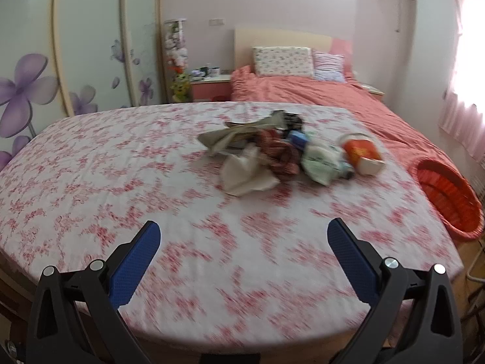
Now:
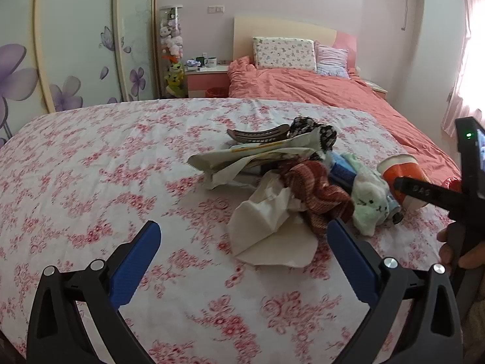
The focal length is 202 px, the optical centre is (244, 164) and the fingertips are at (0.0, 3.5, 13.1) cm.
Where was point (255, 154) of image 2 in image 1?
[238, 130]
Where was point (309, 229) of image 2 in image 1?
[273, 174]
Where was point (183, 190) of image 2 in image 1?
[194, 159]
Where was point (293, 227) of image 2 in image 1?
[263, 173]
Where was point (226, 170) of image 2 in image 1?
[220, 142]
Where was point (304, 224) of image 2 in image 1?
[271, 171]
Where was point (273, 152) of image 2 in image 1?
[249, 127]
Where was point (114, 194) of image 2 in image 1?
[144, 163]
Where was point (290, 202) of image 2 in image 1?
[259, 154]
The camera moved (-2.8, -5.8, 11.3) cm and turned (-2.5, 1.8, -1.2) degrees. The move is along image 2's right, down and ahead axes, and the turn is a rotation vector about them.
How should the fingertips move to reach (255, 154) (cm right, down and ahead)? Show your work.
Match in image 1: (238, 130)
Lens distortion: small
Corrected for the turn = (238, 130) rotated by (2.5, -1.8, 1.2) degrees = (232, 121)
Parallax in y = 121 - 154 = -33 px
Pixels from centre = 121 - 164 = -43 px
Depth = (focal length × move down - pixels from centre × move ahead) / parallax = (202 × (-5.8) - (-43) × 11.3) / (-33) = (-1171.6 - (-485.9)) / (-33) = -685.7 / (-33) = 20.8 cm
Right of the camera = (x - centre x) × depth / focal length = (255 - 244) × 20.8 / 202 = 1.1 cm
Down from the camera = (y - centre y) × depth / focal length = (154 - 164) × 20.8 / 202 = -1.0 cm
Offset = (right, down, depth) - fingertips = (1.1, -1.0, 20.8) - (0.0, 3.5, 13.1) = (1.1, -4.5, 7.7) cm
Between the fingers? no
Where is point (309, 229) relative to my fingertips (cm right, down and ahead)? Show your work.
Match in image 1: (273, 174)
Lens distortion: too large to triangulate
Depth ≈ 16.9 cm
Right of the camera ≈ 5.9 cm
Down from the camera ≈ 5.9 cm
Offset = (right, down, depth) - fingertips = (5.9, 5.9, 16.9) - (0.0, 3.5, 13.1) = (5.9, 2.4, 3.8) cm
Between the fingers? no
